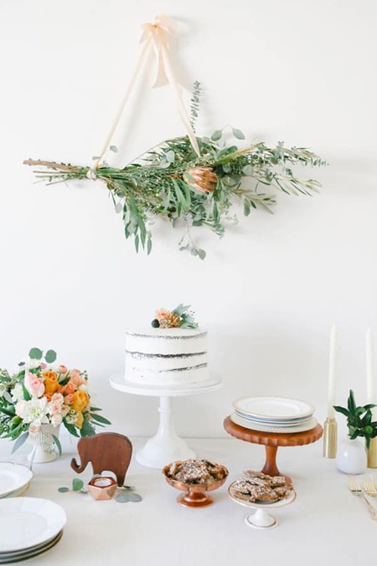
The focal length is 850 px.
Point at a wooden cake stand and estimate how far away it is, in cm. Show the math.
Pixel: (273, 442)
Opposite edges: (226, 431), (318, 439)
Size in pixels = √((318 − 226)² + (439 − 431)²) = 92 px
Physical size ≈ 23.0 cm
Distance from the camera = focal length × physical size / size in pixels = 850 × 23.0 / 92 = 212.5 cm
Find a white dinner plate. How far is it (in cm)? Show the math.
Pixel: (273, 426)
Opposite edges: (230, 419), (316, 426)
Size in pixels = √((316 − 230)² + (426 − 419)²) = 86 px
Physical size ≈ 21.6 cm
Distance from the camera = focal length × physical size / size in pixels = 850 × 21.6 / 86 = 213.5 cm
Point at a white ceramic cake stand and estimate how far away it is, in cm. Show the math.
Pixel: (166, 428)
Opposite edges: (160, 468), (165, 387)
Size in pixels = √((165 − 160)² + (468 − 387)²) = 81 px
Physical size ≈ 22.1 cm
Distance from the camera = focal length × physical size / size in pixels = 850 × 22.1 / 81 = 231.9 cm
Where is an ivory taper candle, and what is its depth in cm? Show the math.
Pixel: (332, 372)
Opposite edges: (330, 417), (333, 324)
Size in pixels = √((333 − 330)² + (417 − 324)²) = 93 px
Physical size ≈ 25.8 cm
Distance from the camera = focal length × physical size / size in pixels = 850 × 25.8 / 93 = 235.8 cm
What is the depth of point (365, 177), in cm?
251.1
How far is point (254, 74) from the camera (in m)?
2.527
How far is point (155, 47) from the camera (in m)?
2.508
